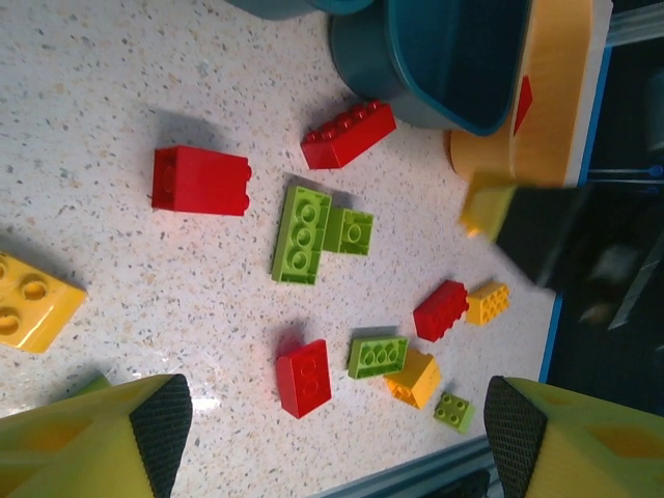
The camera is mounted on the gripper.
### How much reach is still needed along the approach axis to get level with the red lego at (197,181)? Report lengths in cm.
12.1

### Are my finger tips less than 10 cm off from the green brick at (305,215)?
Nope.

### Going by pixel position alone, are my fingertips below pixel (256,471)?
Nope.

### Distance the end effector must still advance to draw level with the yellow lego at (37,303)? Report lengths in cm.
7.0

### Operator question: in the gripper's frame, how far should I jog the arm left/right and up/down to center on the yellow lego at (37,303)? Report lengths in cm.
12.7 to the left, 2.5 down

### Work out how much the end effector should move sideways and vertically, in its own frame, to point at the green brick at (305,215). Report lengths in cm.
2.3 to the left, 3.3 down

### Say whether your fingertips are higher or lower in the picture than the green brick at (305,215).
Lower.

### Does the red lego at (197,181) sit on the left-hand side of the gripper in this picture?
Yep.

